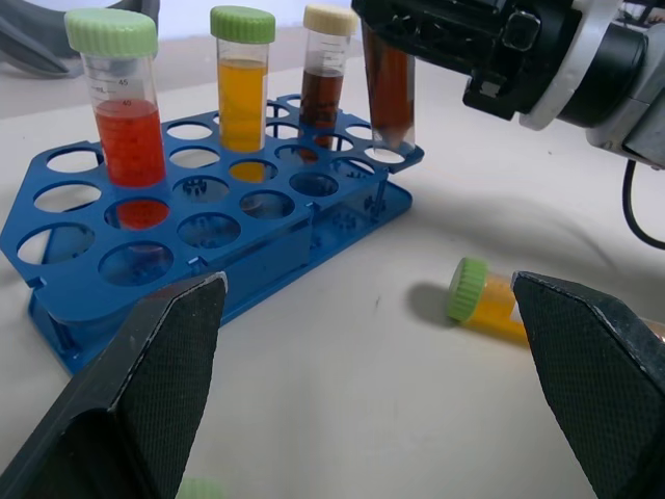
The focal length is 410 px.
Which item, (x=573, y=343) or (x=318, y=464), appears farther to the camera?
(x=318, y=464)

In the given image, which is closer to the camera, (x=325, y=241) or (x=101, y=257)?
(x=101, y=257)

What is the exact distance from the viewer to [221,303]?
9.8cm

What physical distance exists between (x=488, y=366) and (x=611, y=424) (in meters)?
0.14

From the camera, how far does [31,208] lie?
0.19 m

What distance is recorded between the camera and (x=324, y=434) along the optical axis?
0.538 feet

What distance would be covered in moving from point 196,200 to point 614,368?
20.1cm

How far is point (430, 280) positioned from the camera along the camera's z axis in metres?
0.25

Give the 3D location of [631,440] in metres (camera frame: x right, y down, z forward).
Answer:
(0.046, 0.029, 0.063)

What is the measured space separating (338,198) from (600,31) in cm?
13.6

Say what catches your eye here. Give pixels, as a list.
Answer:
- held dark tube (390,87)

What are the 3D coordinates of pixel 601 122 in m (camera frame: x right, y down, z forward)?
(0.133, -0.064, 0.202)

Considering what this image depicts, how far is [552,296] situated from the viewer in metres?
0.08

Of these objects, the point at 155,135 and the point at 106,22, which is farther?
the point at 155,135

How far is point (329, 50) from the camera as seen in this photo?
0.884ft

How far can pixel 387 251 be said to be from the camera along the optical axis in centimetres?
26.8

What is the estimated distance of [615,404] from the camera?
65 mm

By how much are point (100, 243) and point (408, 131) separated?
0.633ft
